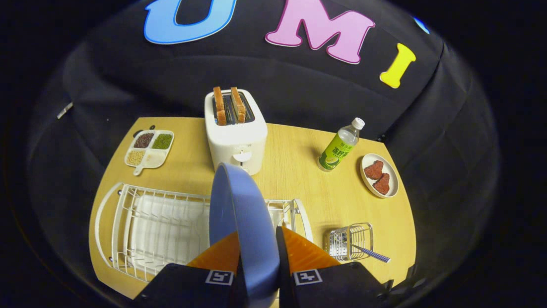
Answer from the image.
Query: Find the distance between the white dish rack at column 152, row 227 and the camera. Give it in centimeters. A rough figure will do.
Result: 24 centimetres.
Query: Relative to the camera, is the surface at column 320, row 81 nearer than the surface at column 181, row 168?
Result: No.
Query: So how far away from us is the surface at column 297, row 73 in this picture? Give it in centimeters. A rough figure will do.
Result: 47 centimetres.
Query: the surface at column 143, row 244 vs the surface at column 310, row 96, which is further away
Result: The surface at column 310, row 96.
